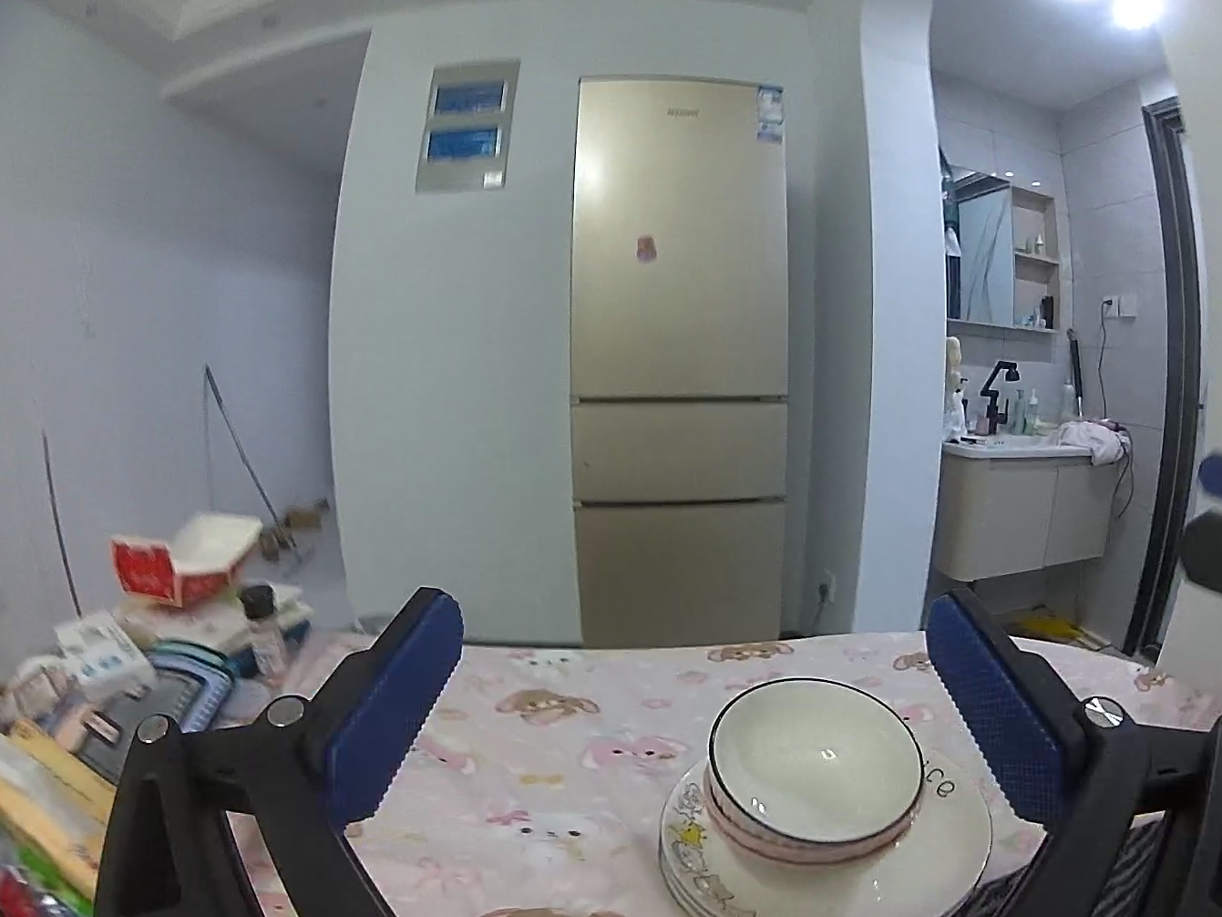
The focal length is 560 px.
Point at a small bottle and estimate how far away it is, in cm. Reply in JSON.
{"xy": [268, 647], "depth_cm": 40.5}
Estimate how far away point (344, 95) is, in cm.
201.2
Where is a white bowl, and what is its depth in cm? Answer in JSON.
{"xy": [810, 757], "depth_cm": 28.0}
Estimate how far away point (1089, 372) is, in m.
1.894
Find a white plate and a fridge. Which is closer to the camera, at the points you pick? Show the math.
White plate: at (815, 901), depth ≈ 22.6 cm
Fridge: at (678, 264), depth ≈ 128.2 cm
Depths: 22.6 < 128.2
Answer: white plate
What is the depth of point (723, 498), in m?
1.355
